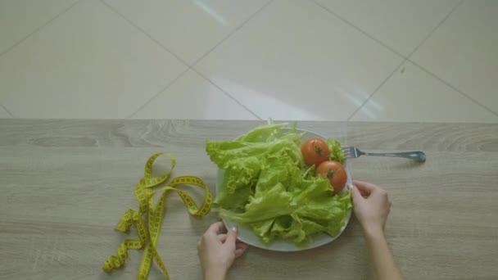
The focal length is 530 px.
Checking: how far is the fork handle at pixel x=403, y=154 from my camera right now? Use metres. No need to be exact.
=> Around 1.08 m.
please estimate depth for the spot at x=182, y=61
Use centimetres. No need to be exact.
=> The camera is 155 cm from the spot at x=182, y=61.
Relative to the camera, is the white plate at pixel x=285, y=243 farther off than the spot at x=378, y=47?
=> No.
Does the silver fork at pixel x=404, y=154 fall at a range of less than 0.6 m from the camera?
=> No.
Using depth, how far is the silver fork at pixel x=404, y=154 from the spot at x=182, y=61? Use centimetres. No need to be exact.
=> Roughly 74 cm in a straight line.
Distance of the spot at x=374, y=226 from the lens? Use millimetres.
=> Roughly 965 mm from the viewpoint.
